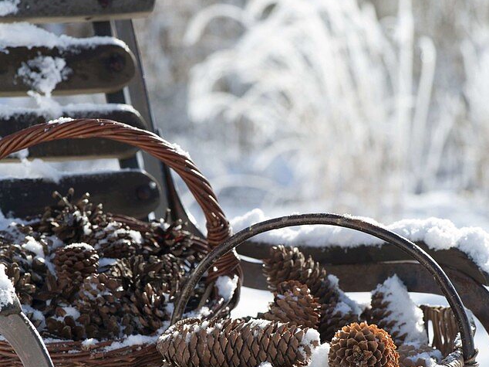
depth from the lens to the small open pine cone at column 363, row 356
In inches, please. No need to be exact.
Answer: 46
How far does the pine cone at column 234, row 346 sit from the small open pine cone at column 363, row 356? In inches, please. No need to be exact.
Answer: 5
